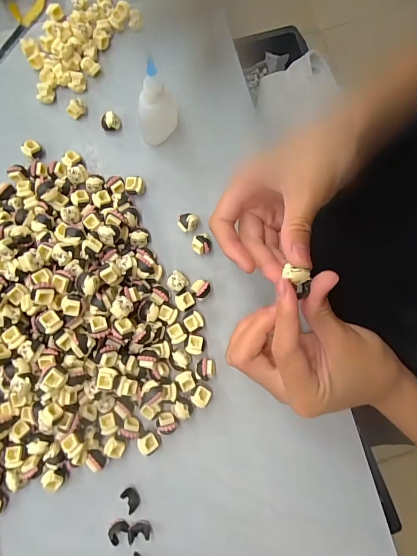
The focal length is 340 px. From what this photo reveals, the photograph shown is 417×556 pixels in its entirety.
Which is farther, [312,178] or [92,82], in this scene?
[92,82]

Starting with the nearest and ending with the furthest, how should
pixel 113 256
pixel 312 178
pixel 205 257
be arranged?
1. pixel 312 178
2. pixel 113 256
3. pixel 205 257

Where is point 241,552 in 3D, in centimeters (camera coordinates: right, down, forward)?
(2.3, 20.3, 27.0)

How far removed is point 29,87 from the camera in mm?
293

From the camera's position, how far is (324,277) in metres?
0.210

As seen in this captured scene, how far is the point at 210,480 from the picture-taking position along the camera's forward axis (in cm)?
27.1

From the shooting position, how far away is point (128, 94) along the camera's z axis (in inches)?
11.85

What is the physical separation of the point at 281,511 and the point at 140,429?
123 mm

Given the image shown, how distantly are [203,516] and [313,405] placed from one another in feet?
0.434

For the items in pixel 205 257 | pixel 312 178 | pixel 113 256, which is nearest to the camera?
pixel 312 178

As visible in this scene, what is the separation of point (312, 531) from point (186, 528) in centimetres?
9.4

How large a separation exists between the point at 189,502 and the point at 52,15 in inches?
17.36

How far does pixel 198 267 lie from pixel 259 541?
211 millimetres

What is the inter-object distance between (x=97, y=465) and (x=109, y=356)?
8.3 cm

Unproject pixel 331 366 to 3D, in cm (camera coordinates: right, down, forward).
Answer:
(7.6, 5.4, 22.5)

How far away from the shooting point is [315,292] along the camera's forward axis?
0.211 m

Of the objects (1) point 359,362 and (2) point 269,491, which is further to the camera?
(2) point 269,491

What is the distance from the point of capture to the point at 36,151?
280mm

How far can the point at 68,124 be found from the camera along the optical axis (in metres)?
0.294

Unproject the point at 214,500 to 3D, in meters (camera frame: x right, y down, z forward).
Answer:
(0.003, 0.168, 0.272)

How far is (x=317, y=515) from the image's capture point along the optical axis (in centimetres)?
27.5

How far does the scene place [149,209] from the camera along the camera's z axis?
0.292m

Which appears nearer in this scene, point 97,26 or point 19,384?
point 19,384
